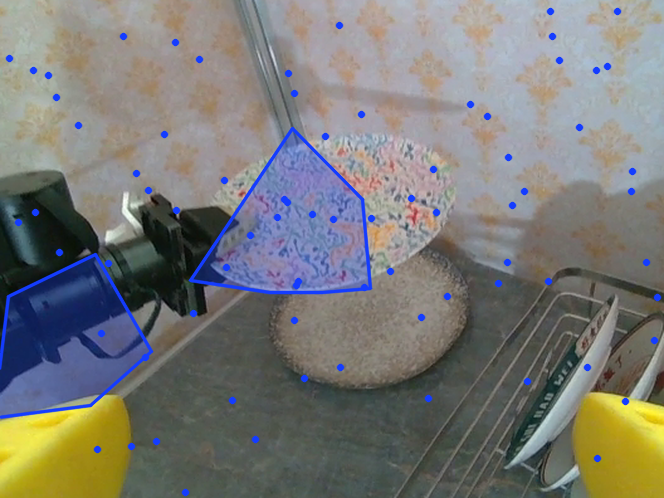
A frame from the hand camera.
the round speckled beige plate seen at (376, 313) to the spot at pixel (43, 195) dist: 44.4 centimetres
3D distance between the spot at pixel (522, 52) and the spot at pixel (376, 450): 44.7 centimetres
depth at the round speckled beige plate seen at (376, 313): 67.5 centimetres
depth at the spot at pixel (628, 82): 43.8 centimetres
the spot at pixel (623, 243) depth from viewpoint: 53.6 centimetres
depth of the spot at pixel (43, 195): 33.2 centimetres
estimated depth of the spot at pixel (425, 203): 45.2 centimetres
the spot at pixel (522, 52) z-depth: 49.1 centimetres
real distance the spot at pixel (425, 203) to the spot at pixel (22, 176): 32.4 centimetres
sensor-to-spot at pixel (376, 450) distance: 53.3 centimetres
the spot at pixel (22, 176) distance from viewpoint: 35.8 centimetres
